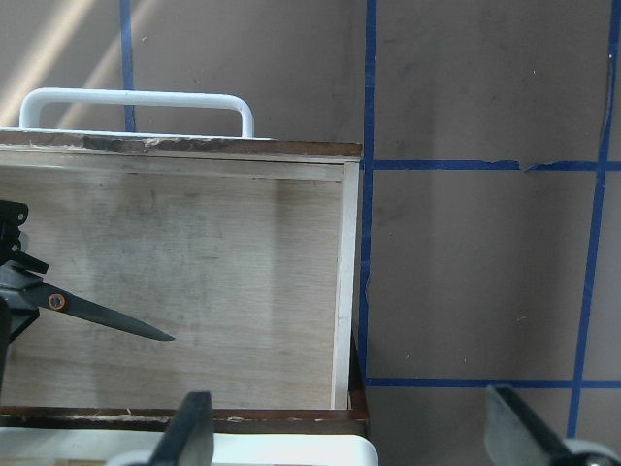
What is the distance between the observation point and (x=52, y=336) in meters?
0.364

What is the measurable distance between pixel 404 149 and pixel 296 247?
17.3 cm

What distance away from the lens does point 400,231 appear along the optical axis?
46.9 centimetres

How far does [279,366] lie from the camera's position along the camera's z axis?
1.193 feet

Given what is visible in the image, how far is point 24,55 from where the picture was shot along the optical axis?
0.449 metres

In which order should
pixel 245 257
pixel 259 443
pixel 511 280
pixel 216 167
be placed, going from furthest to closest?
pixel 511 280 > pixel 245 257 > pixel 216 167 > pixel 259 443

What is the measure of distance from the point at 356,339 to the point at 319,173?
0.771 feet

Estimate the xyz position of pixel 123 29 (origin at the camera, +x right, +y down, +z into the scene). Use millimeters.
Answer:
(-185, -202, 443)

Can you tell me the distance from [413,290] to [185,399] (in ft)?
1.216

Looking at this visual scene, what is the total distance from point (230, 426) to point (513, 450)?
201mm

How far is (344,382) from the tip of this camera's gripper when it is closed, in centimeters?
16.4

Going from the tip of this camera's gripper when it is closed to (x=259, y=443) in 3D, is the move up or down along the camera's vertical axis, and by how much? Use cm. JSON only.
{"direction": "down", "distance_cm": 7.1}

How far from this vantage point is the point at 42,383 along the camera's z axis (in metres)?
0.367

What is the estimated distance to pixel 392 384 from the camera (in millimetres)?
497

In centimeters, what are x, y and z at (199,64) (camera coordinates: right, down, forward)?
(-11.1, -16.9, 44.7)

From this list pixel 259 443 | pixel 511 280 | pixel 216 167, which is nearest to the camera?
pixel 259 443

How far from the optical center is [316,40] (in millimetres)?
440

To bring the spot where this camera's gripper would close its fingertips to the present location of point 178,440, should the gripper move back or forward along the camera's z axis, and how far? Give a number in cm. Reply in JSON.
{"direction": "back", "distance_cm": 4.6}

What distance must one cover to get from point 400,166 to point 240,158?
8.16 inches

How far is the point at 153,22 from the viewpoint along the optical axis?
44.1 centimetres

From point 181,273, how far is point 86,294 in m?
0.079

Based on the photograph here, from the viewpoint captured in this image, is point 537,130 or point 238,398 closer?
point 238,398

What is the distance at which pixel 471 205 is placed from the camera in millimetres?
463

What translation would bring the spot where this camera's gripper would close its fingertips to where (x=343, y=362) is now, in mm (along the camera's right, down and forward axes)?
(10, 32, 157)

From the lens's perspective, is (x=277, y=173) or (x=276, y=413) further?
(x=277, y=173)

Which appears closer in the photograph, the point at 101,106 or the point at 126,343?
the point at 126,343

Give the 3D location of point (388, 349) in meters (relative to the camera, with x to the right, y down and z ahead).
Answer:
(0.084, 0.125, 0.491)
